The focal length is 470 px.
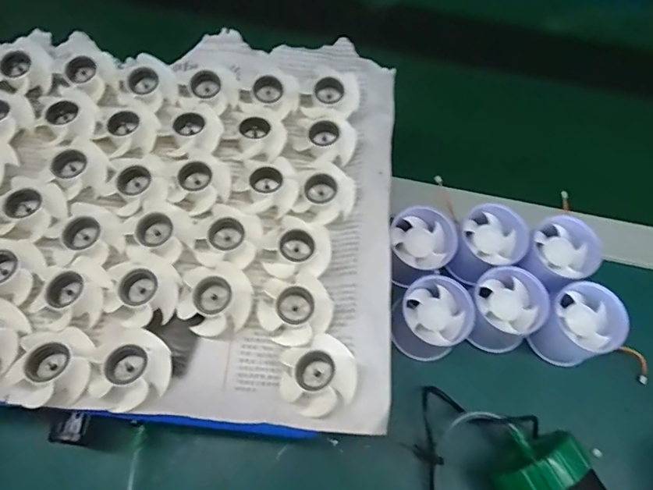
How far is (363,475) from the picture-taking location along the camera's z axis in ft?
1.132

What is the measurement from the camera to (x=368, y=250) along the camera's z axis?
0.992 ft

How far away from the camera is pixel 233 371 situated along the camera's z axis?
27.7cm

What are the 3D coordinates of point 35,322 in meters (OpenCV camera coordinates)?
(-0.177, 0.047, 0.285)

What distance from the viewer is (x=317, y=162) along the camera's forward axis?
0.333 m

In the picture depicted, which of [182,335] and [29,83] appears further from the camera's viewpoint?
[29,83]

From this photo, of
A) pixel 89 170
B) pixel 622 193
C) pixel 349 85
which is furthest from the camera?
pixel 622 193

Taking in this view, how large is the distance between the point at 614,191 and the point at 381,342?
59.7cm

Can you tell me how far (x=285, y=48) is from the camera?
361 mm

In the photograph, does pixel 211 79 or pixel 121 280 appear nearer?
pixel 121 280

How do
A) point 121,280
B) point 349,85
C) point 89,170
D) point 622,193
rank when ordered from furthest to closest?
point 622,193, point 349,85, point 89,170, point 121,280

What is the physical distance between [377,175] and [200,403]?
18.4cm

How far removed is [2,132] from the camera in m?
0.318

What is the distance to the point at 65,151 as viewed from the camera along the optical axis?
315 millimetres

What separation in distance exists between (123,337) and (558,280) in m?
0.301

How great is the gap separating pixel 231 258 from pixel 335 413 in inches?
4.39

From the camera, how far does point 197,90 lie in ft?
1.139

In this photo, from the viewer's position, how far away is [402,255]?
0.365 meters

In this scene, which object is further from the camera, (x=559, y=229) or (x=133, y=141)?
(x=559, y=229)

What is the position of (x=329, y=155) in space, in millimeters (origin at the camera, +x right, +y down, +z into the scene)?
(2, -63, 331)

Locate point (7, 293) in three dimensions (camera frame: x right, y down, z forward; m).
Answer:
(-0.191, 0.029, 0.281)

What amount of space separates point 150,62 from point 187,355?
215mm

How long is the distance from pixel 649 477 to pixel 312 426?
0.279m
